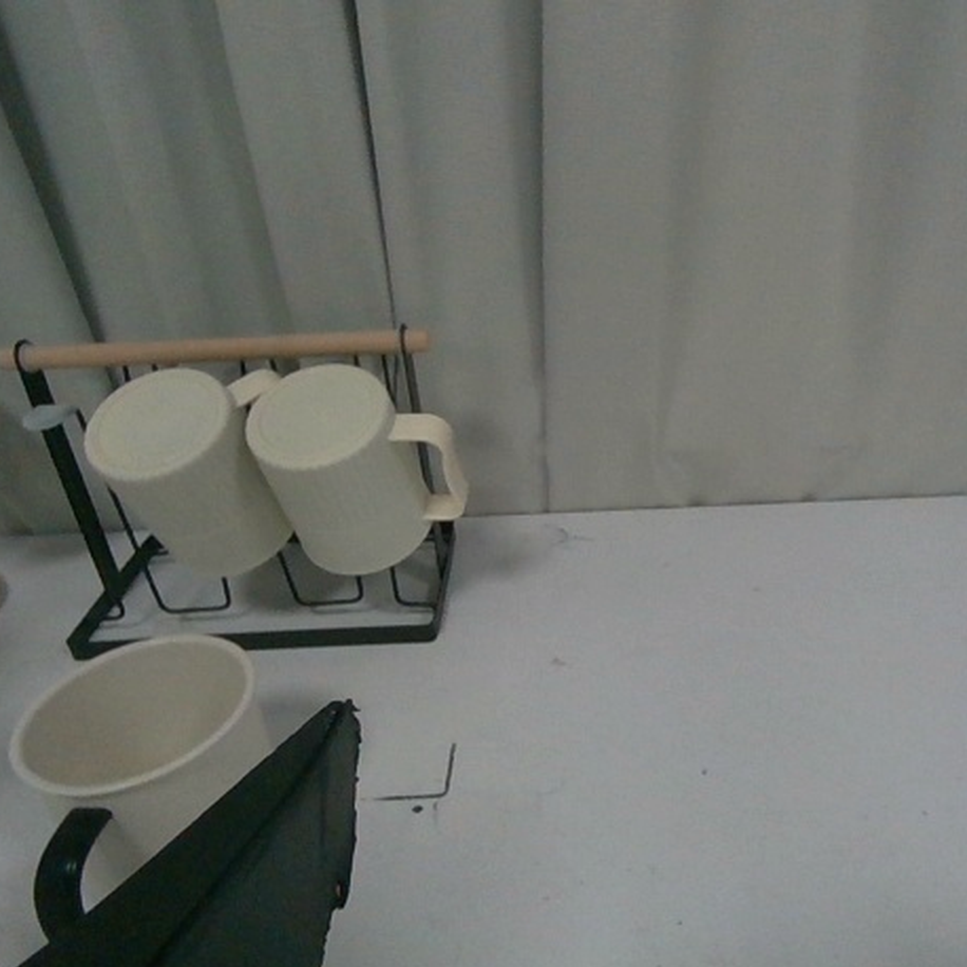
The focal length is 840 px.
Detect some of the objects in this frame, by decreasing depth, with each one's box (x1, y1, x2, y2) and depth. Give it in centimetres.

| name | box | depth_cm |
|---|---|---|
| white cup | [84, 369, 291, 576] | 42.1 |
| white cup | [245, 365, 469, 574] | 42.0 |
| white cup | [8, 636, 272, 893] | 40.0 |

